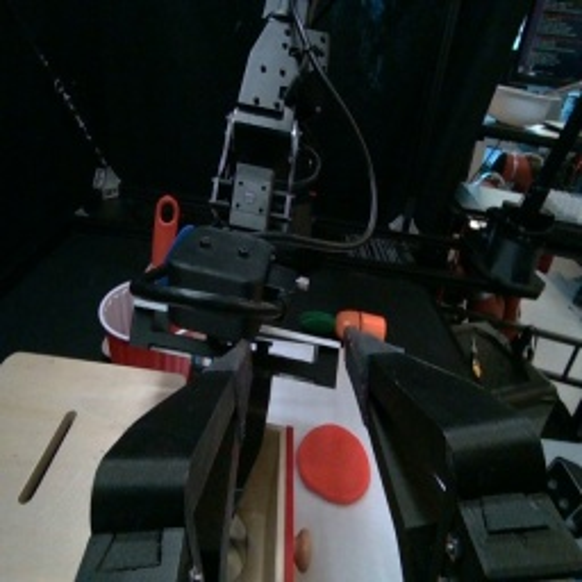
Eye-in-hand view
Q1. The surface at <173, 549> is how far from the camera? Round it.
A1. 3 inches

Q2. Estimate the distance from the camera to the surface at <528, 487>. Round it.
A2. 3 inches

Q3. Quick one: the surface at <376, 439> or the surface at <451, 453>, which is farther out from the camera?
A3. the surface at <376, 439>

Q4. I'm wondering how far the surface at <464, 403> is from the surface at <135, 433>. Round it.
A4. 3 inches

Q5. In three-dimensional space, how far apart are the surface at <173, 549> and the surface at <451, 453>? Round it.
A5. 2 inches

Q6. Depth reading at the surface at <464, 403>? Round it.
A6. 3 inches

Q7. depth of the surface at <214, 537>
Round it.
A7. 4 inches

